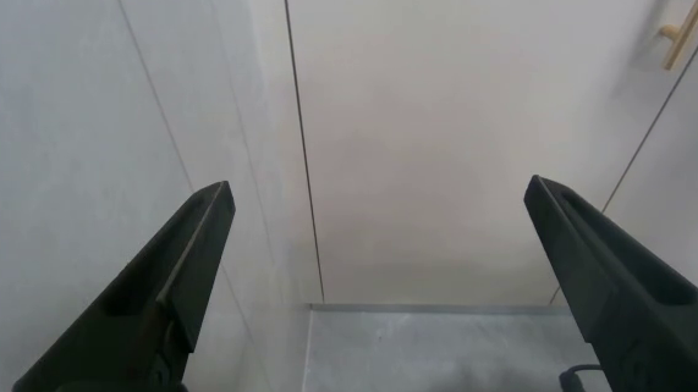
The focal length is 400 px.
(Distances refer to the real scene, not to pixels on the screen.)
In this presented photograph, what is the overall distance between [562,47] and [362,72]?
0.893 feet

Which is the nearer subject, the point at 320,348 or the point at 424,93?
the point at 424,93

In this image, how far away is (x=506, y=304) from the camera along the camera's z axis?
2.831 feet

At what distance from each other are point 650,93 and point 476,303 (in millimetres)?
509

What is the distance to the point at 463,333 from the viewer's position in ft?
2.65

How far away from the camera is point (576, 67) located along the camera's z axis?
0.55m

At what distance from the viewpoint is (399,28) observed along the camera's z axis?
529 millimetres

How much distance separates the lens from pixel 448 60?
21.78 inches

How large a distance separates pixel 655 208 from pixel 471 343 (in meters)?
0.43

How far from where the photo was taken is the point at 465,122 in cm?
61.4

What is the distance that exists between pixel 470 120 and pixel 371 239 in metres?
0.31

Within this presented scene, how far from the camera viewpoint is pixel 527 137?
0.63m

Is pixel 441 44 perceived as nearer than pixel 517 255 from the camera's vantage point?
Yes

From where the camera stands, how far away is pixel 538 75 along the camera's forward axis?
563mm

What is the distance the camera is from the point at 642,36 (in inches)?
20.66

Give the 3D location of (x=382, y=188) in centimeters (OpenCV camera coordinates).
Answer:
(5.9, -1.2, 70.4)

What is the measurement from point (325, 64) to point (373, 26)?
0.08m

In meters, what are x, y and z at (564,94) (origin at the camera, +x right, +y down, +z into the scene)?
(0.315, -0.148, 0.581)

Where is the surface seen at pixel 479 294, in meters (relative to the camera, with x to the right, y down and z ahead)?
(0.294, 0.223, 0.882)

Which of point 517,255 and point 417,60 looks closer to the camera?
point 417,60

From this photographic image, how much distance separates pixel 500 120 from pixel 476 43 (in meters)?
0.13
